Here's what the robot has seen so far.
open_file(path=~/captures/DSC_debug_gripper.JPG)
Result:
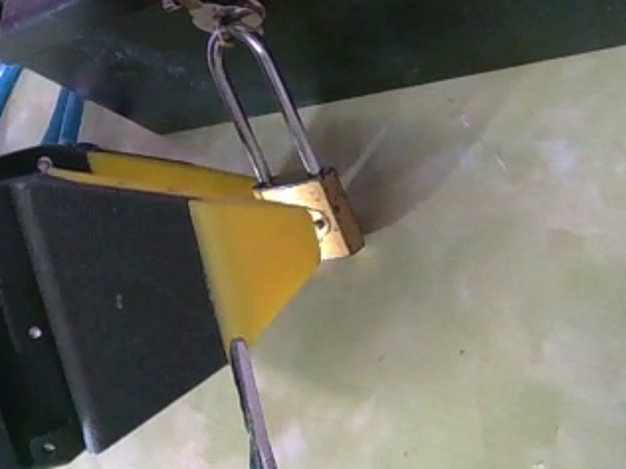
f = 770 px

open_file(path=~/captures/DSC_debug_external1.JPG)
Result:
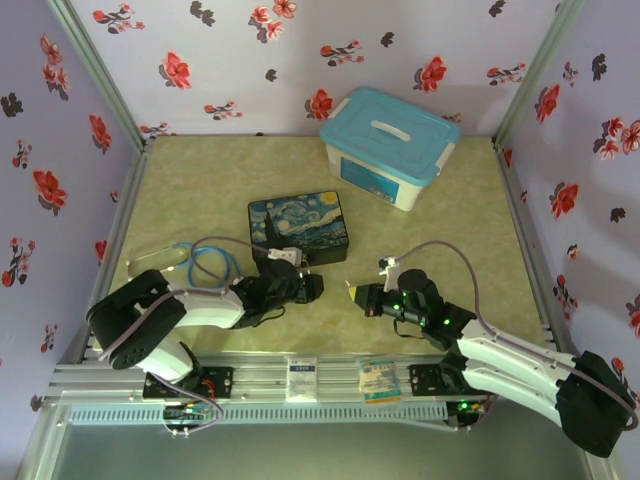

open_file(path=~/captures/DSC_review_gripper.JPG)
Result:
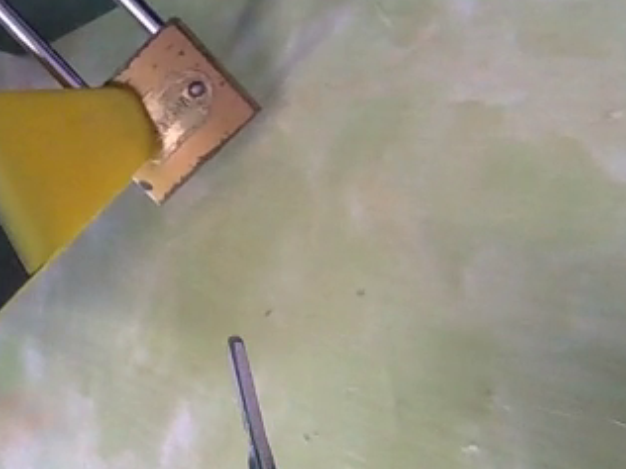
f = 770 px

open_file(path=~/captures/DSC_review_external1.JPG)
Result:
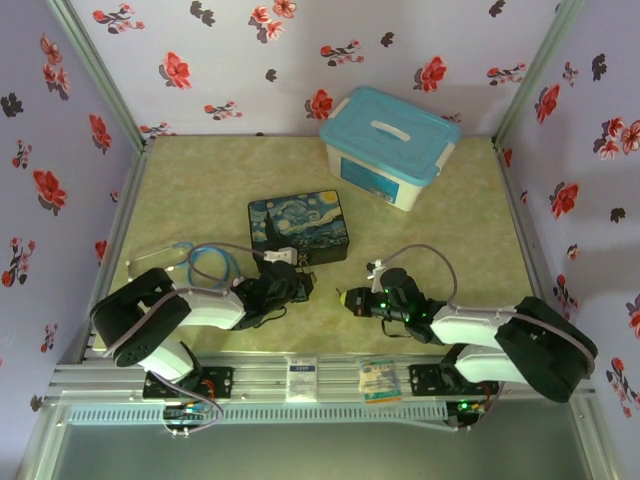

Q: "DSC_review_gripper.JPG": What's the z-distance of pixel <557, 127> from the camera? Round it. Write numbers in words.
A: Twelve centimetres
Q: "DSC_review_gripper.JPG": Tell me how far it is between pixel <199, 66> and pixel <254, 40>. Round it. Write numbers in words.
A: Two centimetres
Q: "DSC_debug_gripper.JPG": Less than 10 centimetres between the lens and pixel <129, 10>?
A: No
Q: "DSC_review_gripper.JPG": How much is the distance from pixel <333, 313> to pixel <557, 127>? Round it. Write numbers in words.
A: Five centimetres
